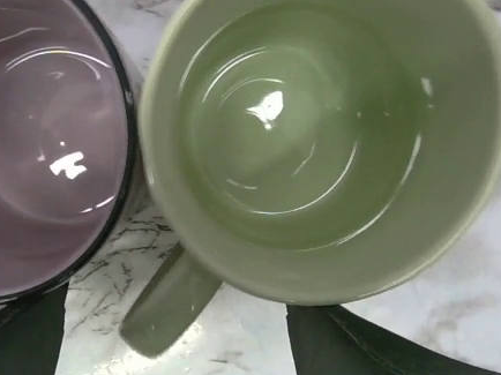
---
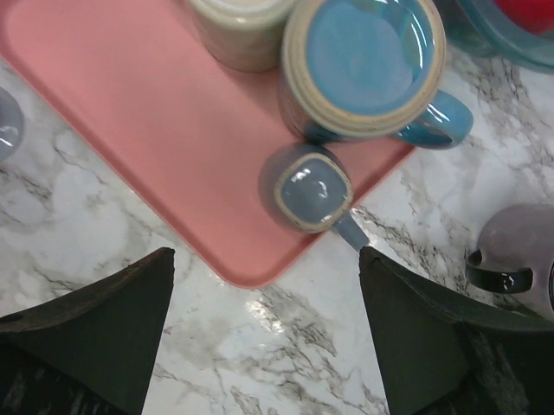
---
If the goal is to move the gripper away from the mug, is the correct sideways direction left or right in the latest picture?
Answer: Left.
